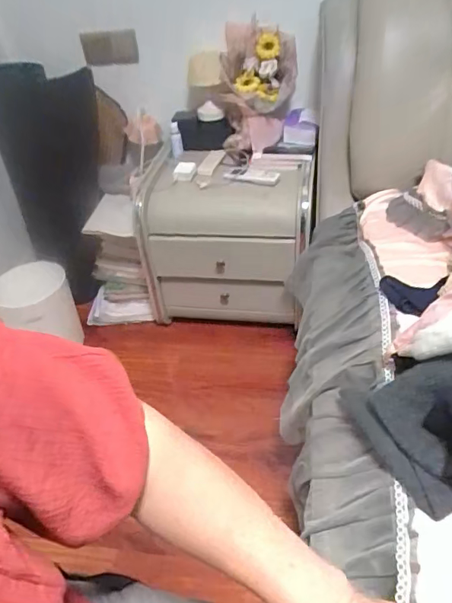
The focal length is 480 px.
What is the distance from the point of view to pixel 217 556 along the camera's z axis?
359 millimetres

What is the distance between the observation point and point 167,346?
1523 mm

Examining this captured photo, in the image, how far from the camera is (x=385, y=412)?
683 mm

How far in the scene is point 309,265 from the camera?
49.55 inches

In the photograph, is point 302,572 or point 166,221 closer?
point 302,572

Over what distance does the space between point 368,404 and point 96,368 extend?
0.503 metres

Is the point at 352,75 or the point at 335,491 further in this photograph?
the point at 352,75

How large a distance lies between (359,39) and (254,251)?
55.8cm

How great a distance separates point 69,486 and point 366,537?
0.466m

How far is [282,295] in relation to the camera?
54.02 inches

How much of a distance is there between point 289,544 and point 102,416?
0.564 feet

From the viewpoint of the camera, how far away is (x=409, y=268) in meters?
0.959

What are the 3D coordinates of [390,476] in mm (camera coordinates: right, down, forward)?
(225, 239, 659)

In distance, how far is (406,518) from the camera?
23.86 inches

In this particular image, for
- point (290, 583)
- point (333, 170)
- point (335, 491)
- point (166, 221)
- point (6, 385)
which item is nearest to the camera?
point (6, 385)

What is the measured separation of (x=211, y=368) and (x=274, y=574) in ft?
3.589

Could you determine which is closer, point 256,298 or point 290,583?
point 290,583

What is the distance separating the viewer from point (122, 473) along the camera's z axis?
331 mm

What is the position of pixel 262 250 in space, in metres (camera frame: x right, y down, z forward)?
(0.097, -0.135, 1.289)

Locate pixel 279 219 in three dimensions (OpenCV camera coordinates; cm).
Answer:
(13.9, -21.2, 124.9)

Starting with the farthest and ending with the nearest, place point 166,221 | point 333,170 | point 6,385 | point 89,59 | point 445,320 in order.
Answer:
point 89,59 > point 166,221 > point 333,170 > point 445,320 > point 6,385

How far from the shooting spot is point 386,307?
87.5 cm

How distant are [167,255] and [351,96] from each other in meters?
0.663
